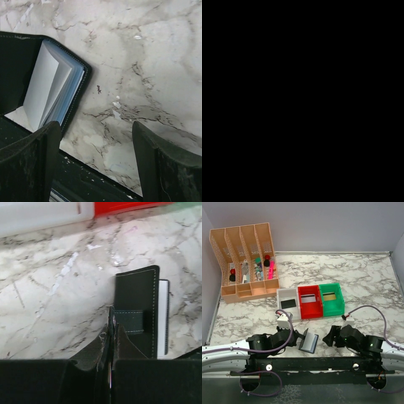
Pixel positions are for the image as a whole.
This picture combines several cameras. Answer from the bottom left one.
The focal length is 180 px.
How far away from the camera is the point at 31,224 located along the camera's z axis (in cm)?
18.6

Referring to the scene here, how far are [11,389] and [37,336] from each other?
18.3cm

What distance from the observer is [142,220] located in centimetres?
24.6

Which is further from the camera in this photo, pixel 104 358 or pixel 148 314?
pixel 148 314

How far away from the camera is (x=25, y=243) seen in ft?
0.673

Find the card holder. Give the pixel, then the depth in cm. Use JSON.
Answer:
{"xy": [136, 292], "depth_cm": 18.3}

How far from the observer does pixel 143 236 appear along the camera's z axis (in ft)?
0.808

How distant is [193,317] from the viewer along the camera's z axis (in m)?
0.267

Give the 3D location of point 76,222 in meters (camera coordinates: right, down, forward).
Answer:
(-0.028, -0.095, 0.221)

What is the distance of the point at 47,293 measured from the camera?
0.210 metres

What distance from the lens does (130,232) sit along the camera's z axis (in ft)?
0.790

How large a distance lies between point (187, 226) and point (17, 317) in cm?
26.5

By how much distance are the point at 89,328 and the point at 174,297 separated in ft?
0.439

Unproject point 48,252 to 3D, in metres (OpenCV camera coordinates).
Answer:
(-0.058, -0.056, 0.211)

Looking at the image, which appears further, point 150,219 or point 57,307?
point 150,219

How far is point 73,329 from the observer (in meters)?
0.217

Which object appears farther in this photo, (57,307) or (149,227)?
(149,227)

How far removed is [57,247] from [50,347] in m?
0.113
